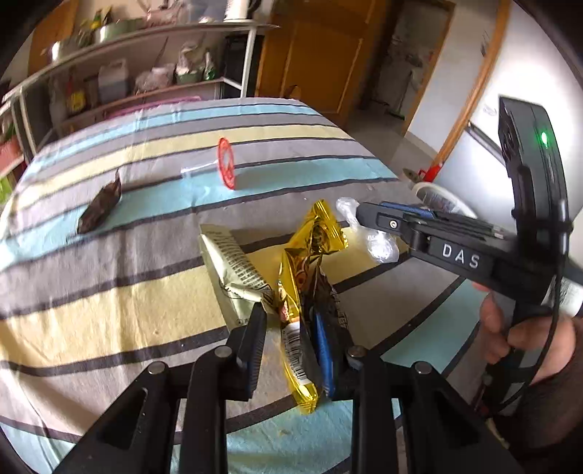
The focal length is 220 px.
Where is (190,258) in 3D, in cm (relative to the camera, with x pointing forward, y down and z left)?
(14.5, 0.5, 6.8)

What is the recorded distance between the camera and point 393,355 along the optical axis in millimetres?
127

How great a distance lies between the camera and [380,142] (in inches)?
68.77

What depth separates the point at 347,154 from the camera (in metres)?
0.280

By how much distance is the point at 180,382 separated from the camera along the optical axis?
0.062 m

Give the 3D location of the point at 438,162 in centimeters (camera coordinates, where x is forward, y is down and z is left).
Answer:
(98.6, -49.6, -84.8)

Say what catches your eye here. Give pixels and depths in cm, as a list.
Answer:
- pale printed wrapper (233, 269): 13.1 cm
- gold foil wrapper (309, 269): 12.2 cm

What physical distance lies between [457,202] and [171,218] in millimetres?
533

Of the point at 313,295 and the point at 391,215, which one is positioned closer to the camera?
the point at 313,295

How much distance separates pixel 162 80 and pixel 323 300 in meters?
1.246

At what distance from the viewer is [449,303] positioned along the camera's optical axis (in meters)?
0.161

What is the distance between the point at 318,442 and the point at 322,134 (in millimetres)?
361

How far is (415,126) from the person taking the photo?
193.8 centimetres

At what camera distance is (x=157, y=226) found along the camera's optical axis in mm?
154

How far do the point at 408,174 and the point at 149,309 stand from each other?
108.5 cm

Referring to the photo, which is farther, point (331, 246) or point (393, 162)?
point (393, 162)

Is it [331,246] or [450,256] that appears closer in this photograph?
[450,256]

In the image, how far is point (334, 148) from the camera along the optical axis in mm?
286
